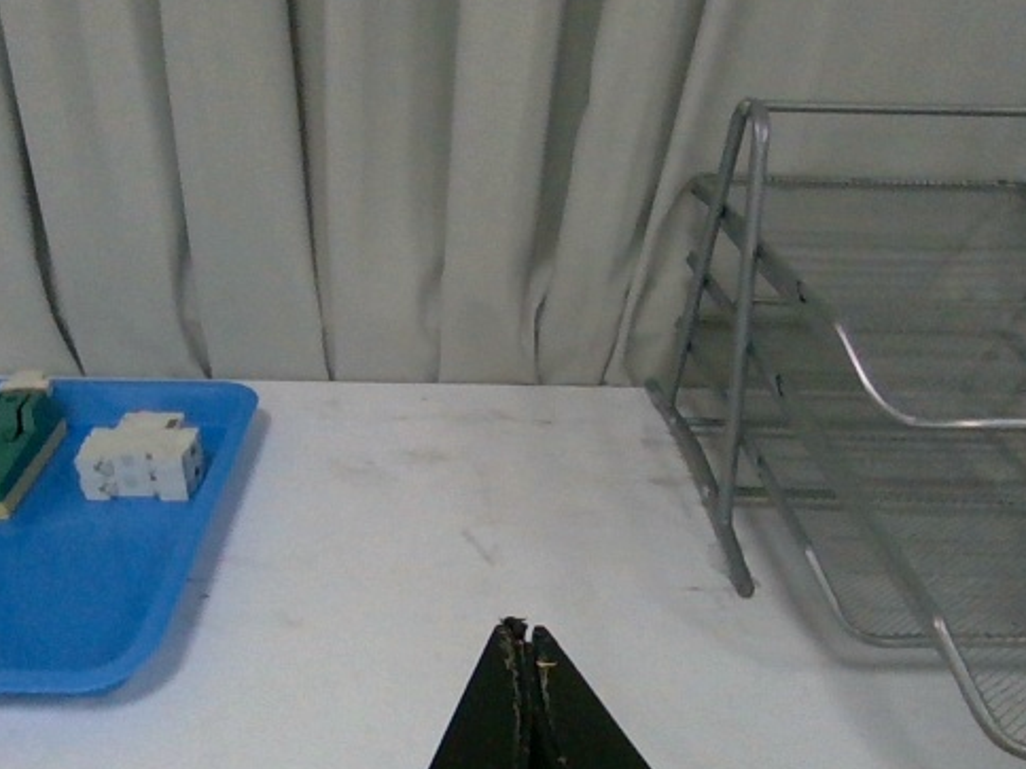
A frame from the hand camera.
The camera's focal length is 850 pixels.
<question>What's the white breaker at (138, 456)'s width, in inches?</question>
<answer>3</answer>
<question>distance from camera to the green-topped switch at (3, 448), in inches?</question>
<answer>23</answer>
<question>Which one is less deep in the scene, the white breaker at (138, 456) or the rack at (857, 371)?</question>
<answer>rack</answer>
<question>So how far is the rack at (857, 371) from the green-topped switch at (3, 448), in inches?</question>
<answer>21</answer>
